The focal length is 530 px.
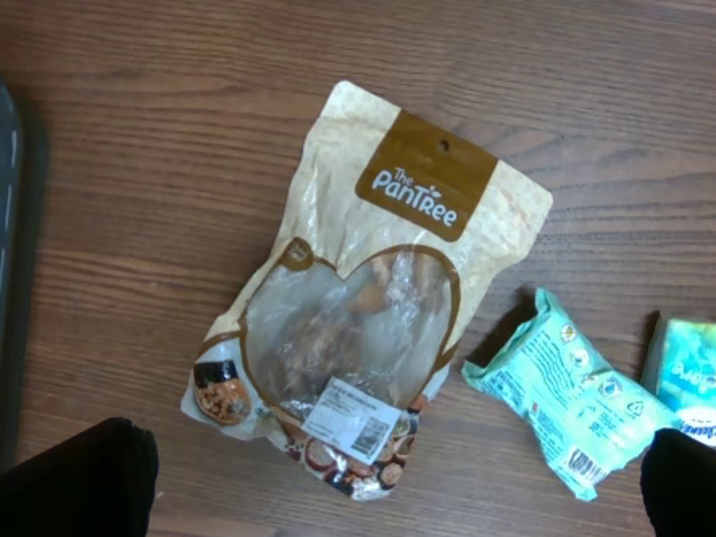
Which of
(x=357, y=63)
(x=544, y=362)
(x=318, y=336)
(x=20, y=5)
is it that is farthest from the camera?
(x=20, y=5)

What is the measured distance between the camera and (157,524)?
361 mm

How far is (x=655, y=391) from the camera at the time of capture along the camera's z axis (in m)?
0.304

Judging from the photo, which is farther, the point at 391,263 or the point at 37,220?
the point at 37,220

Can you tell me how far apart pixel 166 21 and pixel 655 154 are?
32.8 cm

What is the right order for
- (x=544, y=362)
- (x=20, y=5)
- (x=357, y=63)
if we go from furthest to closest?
(x=20, y=5) → (x=357, y=63) → (x=544, y=362)

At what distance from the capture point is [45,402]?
36.7cm

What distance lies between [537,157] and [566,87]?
4.8 centimetres

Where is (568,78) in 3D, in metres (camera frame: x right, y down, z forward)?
(0.135, -0.122, 0.324)

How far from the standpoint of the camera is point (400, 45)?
334 millimetres

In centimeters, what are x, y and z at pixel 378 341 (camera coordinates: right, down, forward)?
(1.3, 4.3, 31.3)

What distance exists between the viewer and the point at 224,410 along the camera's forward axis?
31.4cm

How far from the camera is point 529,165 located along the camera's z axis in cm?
32.8

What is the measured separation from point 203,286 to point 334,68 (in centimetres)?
16.5

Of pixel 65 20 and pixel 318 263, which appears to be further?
pixel 65 20

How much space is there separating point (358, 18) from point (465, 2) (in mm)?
69

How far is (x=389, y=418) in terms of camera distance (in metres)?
0.312

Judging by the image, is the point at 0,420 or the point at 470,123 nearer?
the point at 470,123

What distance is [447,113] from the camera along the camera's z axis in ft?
1.090

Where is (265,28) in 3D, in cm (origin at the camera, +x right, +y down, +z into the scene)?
(-6.0, -15.6, 34.3)

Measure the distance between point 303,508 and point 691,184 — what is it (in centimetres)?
32.8

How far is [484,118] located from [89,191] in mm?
264

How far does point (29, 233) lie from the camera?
1.193 ft
